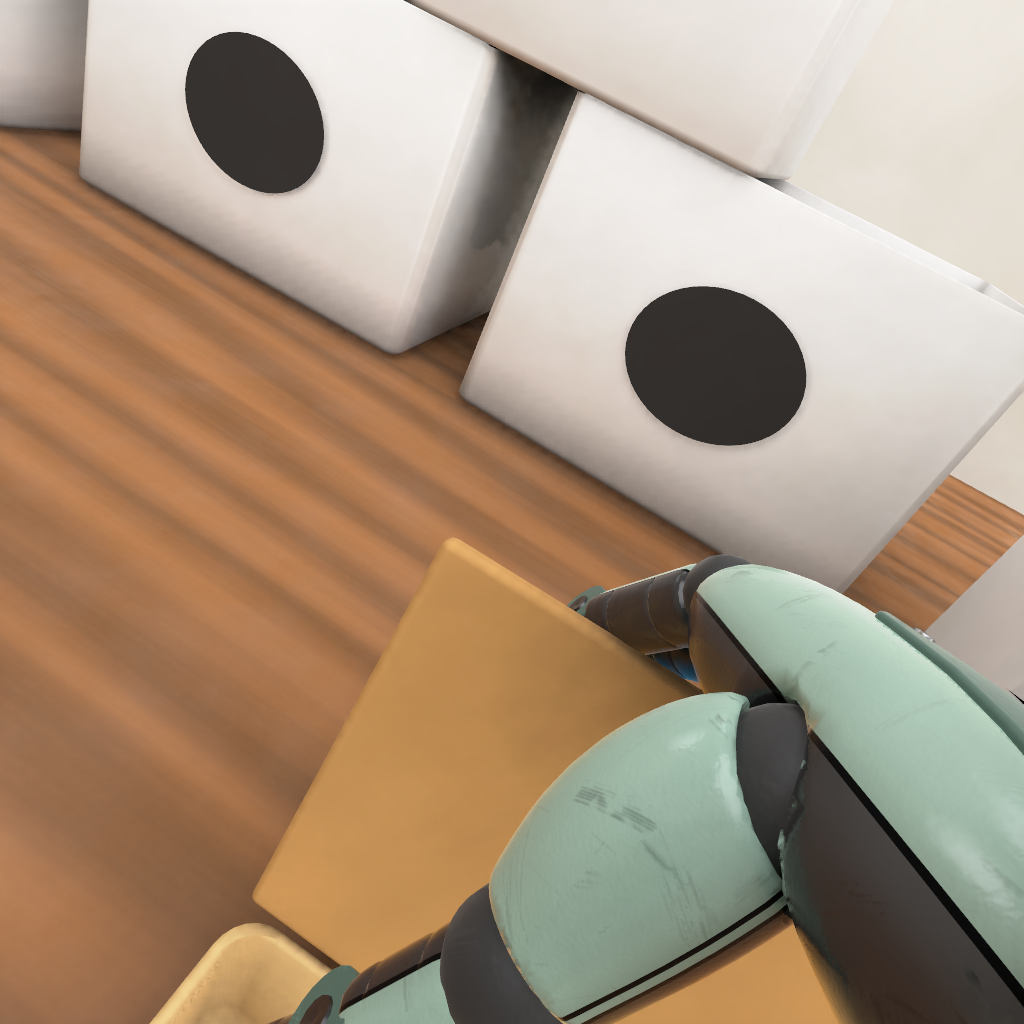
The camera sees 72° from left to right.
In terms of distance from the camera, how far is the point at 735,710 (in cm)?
7.7

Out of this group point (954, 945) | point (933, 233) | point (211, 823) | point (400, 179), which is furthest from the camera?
point (933, 233)

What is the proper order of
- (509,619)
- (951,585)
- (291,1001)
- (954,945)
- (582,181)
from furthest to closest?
(951,585) → (582,181) → (291,1001) → (509,619) → (954,945)

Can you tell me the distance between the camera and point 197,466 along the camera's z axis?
350mm

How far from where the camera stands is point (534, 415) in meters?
0.498

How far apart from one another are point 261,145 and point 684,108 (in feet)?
0.948

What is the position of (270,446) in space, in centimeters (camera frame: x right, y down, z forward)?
(-13.1, -3.6, 38.5)

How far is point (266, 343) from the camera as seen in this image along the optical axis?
47.2cm

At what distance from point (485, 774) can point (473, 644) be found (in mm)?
27

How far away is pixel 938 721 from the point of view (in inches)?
2.52

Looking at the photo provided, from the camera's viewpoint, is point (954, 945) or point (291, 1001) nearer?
point (954, 945)

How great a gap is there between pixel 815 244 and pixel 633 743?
0.389 meters

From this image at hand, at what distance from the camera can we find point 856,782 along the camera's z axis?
62 mm

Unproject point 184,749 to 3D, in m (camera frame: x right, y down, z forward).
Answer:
(-0.109, 0.079, 0.236)

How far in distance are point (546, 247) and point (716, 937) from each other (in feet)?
1.420

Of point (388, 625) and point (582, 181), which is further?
point (582, 181)

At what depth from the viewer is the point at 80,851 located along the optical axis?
0.202 m

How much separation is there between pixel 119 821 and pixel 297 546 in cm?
14.4

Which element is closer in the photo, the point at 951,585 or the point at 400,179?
the point at 400,179

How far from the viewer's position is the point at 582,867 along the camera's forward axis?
74 mm

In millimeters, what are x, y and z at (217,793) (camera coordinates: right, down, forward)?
(-95, 91, 229)

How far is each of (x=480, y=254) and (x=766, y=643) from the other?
1.784ft

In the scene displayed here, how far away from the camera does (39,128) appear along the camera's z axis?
23.84 inches
